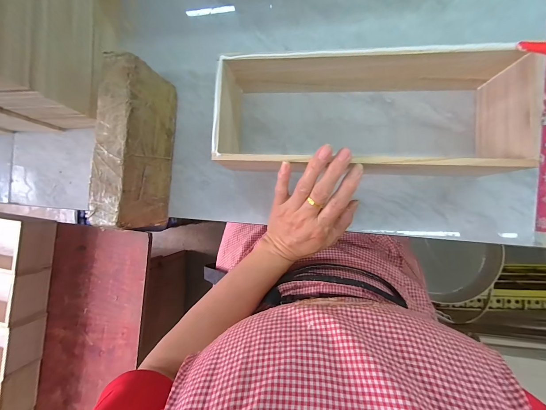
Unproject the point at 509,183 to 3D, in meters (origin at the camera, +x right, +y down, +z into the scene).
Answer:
(0.308, -0.028, 0.331)

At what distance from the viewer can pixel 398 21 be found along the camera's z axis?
35.1 centimetres

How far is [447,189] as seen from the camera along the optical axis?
1.124ft

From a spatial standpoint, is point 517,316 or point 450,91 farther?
point 517,316

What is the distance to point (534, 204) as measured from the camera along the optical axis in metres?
0.331

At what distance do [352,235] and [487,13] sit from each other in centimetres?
35.8

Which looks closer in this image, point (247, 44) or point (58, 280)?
point (247, 44)

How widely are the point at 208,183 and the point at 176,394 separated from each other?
269 mm

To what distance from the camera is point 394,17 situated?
35.3 centimetres

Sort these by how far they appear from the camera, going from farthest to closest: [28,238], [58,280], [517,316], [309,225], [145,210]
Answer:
1. [58,280]
2. [28,238]
3. [517,316]
4. [145,210]
5. [309,225]

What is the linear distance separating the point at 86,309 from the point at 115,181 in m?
0.578

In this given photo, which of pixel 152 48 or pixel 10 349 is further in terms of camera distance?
pixel 10 349

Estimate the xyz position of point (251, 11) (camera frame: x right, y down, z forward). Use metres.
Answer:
(-0.033, -0.290, 0.381)

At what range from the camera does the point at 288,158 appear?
28.8 centimetres

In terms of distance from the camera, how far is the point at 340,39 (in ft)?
1.185

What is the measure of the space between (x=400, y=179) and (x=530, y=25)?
0.260 metres

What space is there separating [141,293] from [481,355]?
0.695 metres

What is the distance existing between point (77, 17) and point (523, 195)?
621mm

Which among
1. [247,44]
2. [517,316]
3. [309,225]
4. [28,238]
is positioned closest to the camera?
[309,225]

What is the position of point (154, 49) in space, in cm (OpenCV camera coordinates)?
(-18.9, -24.7, 40.4)

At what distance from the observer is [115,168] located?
301 millimetres

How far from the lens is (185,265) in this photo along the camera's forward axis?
1.101 metres

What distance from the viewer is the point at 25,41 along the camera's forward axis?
0.263m
